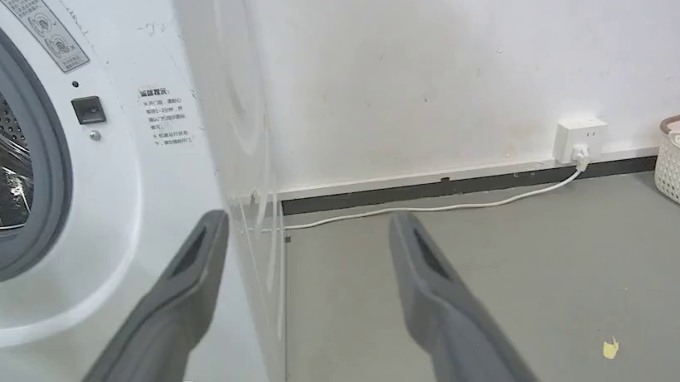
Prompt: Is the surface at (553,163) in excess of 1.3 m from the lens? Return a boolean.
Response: false

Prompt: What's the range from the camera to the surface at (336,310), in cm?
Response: around 73.7 cm

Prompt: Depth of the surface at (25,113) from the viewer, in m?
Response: around 0.304 m

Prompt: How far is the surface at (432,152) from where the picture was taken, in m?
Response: around 0.949 m

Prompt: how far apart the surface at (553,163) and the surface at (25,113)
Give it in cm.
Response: around 100.8 cm

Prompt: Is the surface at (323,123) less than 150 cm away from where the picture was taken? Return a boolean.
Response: true

